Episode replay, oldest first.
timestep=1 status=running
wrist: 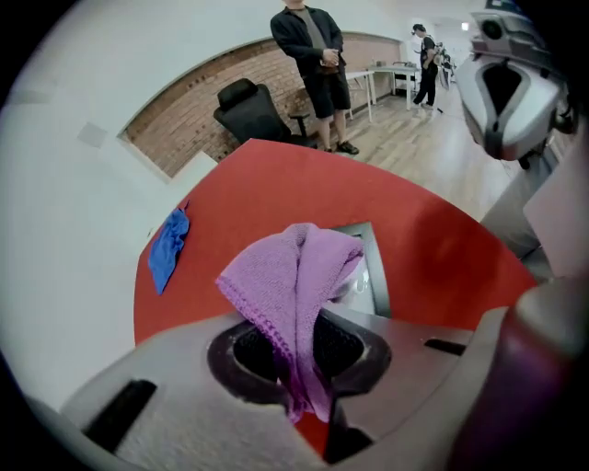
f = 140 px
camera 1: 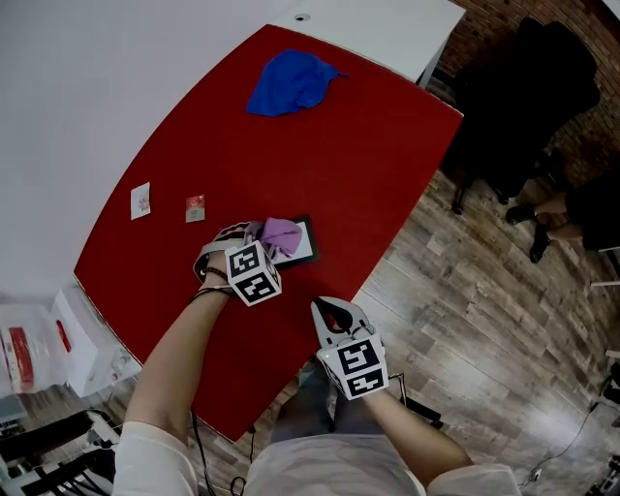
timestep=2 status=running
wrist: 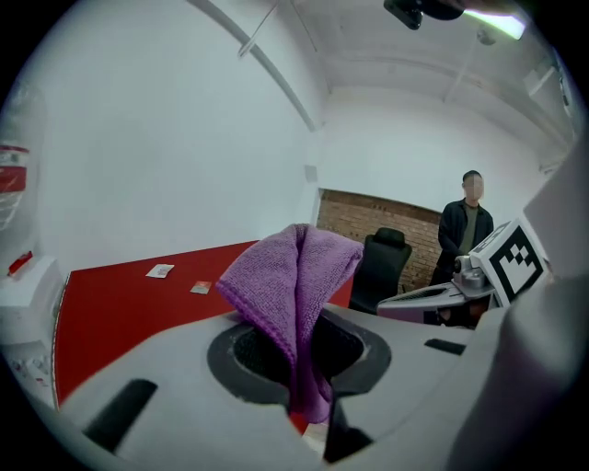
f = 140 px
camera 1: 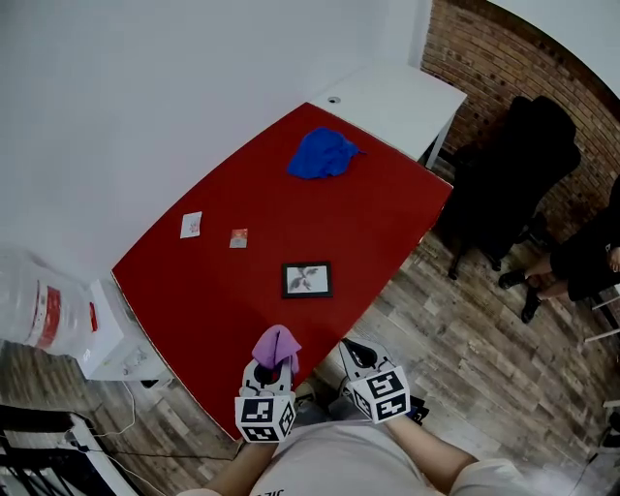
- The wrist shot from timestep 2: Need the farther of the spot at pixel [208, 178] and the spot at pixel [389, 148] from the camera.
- The spot at pixel [389, 148].
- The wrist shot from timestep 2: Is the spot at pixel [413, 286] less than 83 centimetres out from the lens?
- No.
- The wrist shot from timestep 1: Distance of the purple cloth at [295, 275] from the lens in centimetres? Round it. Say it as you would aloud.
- Ten centimetres.
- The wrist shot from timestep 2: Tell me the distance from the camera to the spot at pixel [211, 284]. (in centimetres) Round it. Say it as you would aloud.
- Forty-six centimetres.
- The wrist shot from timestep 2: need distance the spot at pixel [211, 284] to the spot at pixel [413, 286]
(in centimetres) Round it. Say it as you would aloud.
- Two hundred twenty-four centimetres.
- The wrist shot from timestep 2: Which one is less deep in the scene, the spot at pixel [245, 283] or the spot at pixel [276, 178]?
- The spot at pixel [245, 283].
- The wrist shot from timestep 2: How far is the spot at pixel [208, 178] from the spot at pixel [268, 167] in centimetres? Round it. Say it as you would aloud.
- Fifty-three centimetres.
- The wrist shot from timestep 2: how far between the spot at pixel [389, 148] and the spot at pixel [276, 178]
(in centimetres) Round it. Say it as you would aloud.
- One hundred forty-three centimetres.
